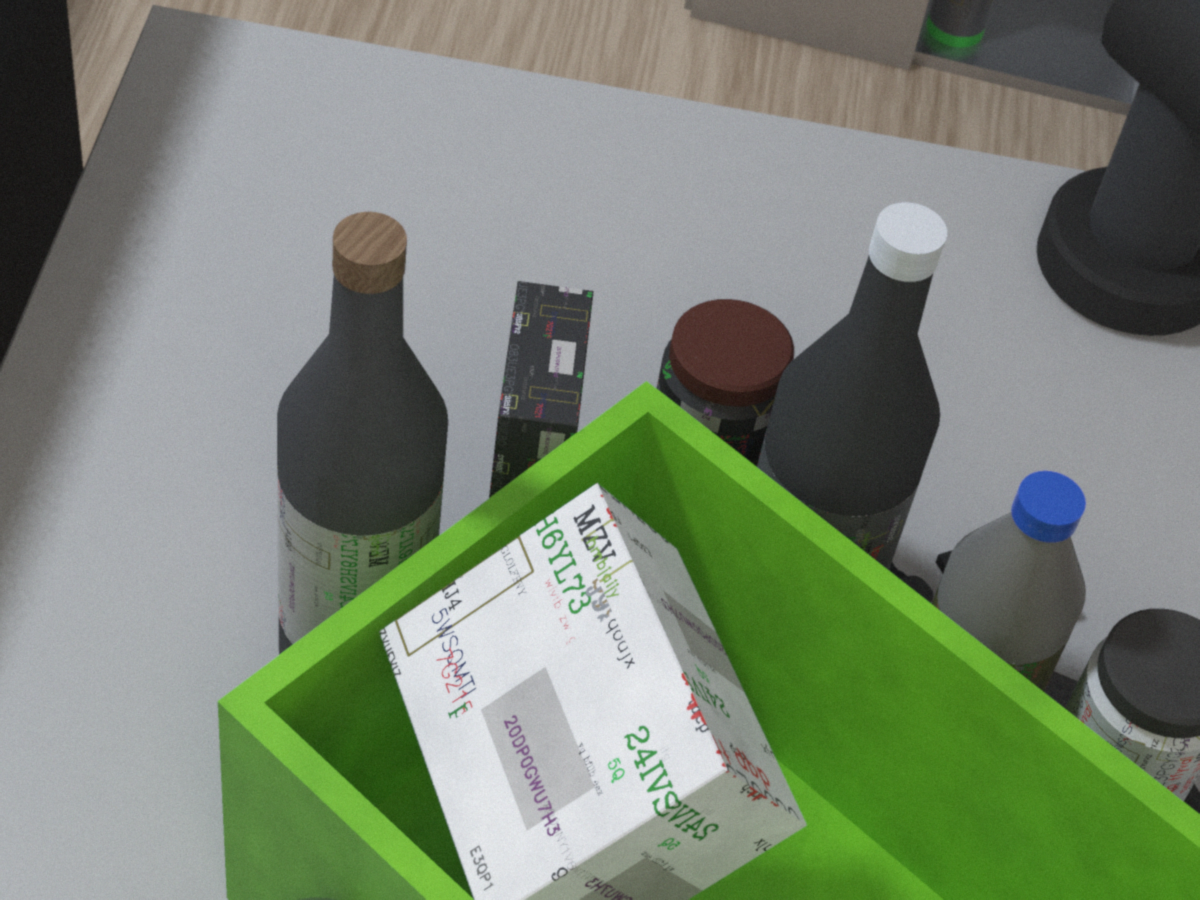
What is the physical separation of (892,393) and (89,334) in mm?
492

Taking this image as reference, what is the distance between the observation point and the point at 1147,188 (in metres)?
1.292

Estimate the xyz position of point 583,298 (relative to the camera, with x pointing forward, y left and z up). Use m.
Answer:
(1.080, 0.008, 0.072)

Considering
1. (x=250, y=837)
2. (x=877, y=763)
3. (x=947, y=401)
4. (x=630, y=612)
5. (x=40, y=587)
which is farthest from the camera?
(x=947, y=401)

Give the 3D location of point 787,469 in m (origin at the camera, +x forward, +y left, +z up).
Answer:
(1.042, -0.086, -0.009)

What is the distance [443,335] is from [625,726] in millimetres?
457

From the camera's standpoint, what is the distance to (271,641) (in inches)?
45.19

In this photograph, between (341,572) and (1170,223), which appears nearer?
(341,572)

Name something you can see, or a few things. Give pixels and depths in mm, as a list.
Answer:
- box [587,718]: 889 mm

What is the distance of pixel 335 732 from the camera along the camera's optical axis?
0.999m

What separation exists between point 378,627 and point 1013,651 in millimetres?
289

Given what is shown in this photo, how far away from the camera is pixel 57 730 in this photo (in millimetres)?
1103

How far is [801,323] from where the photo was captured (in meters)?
1.325

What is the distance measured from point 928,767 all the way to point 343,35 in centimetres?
162.1

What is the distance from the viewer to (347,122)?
139.1cm

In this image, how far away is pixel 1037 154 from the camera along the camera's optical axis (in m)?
2.479

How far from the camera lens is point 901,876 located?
1.096m

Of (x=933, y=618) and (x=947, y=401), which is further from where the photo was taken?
(x=947, y=401)
